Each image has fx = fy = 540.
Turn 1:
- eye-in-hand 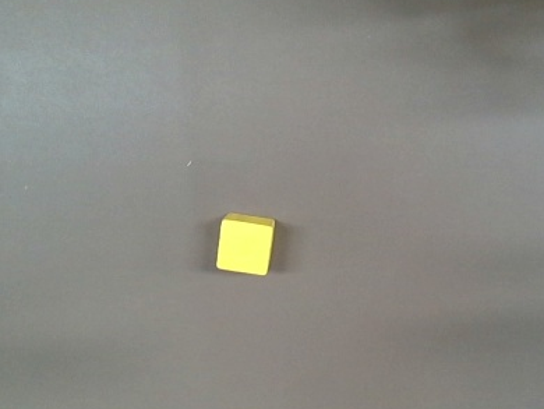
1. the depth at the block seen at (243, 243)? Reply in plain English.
Somewhere near 52.5 centimetres.
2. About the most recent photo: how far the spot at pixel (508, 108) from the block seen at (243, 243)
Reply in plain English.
I get 29.9 centimetres.
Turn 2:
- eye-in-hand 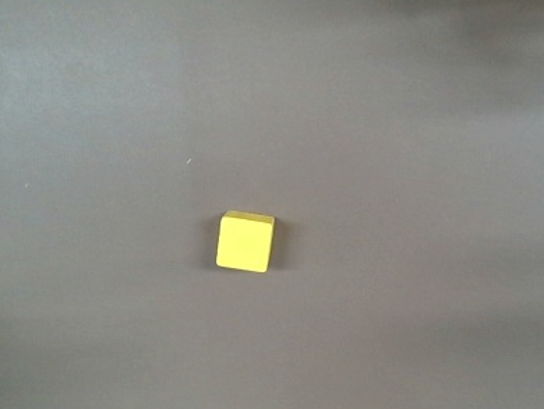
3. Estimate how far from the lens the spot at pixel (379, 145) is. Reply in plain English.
About 55.4 centimetres from the camera.
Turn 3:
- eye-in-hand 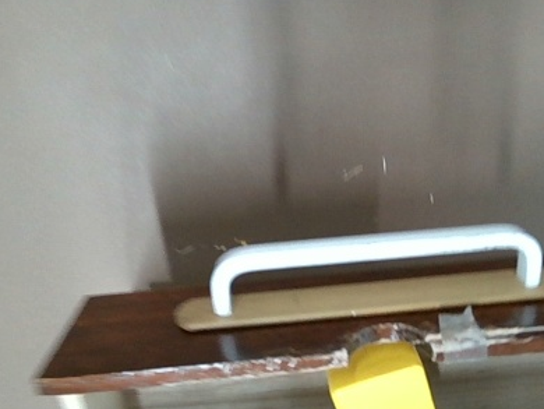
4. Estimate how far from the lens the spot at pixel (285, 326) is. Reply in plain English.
Maybe 26.2 centimetres.
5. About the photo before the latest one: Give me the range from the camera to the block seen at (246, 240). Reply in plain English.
I'd estimate 52.7 centimetres.
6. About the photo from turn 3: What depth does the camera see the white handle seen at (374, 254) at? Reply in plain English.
The depth is 25.9 centimetres.
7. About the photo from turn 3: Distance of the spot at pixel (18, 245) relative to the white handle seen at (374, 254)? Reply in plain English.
Just about 29.4 centimetres.
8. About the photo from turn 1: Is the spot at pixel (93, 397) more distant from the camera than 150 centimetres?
no
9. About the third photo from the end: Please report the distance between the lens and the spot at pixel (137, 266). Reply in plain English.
I'd say 58.2 centimetres.
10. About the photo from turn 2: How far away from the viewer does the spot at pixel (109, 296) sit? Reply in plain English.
Its depth is about 59.0 centimetres.
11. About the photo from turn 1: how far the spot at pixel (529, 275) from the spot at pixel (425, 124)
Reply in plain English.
19.7 centimetres
